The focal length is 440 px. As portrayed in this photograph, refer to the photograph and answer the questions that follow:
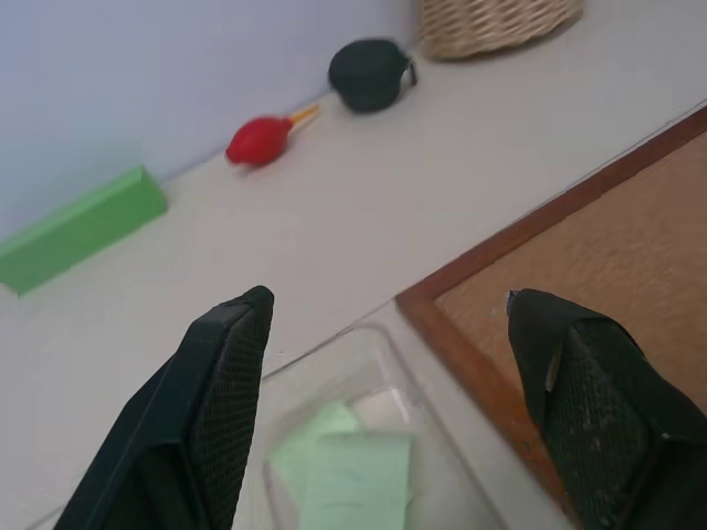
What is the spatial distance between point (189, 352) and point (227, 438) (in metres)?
0.016

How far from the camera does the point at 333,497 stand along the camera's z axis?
209 mm

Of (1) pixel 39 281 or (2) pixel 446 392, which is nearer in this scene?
(2) pixel 446 392

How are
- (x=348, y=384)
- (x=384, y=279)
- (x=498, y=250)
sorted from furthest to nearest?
(x=384, y=279)
(x=498, y=250)
(x=348, y=384)

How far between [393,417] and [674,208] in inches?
8.20

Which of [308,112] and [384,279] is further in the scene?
[308,112]

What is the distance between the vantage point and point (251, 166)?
0.503 m

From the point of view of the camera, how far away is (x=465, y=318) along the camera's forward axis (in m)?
0.251

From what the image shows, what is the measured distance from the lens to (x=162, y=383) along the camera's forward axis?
0.066 meters

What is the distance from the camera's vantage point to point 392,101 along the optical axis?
490mm

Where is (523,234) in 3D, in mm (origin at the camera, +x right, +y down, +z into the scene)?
(111, -22, 282)

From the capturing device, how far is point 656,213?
25.9cm

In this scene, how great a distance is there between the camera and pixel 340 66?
0.491 meters

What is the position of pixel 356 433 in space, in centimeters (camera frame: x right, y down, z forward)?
(0.2, 8.7, 22.9)

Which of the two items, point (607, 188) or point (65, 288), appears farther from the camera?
point (65, 288)

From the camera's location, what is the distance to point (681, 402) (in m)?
0.061

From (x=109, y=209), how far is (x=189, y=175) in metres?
0.110

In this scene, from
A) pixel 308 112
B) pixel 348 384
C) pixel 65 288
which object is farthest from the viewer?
pixel 308 112

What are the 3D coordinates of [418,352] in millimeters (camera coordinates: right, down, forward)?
(38, 49, 251)

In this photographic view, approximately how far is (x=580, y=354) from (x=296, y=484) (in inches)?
7.43

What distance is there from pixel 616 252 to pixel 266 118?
372 millimetres

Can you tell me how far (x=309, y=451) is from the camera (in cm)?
23.0

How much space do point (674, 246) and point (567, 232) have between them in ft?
0.184
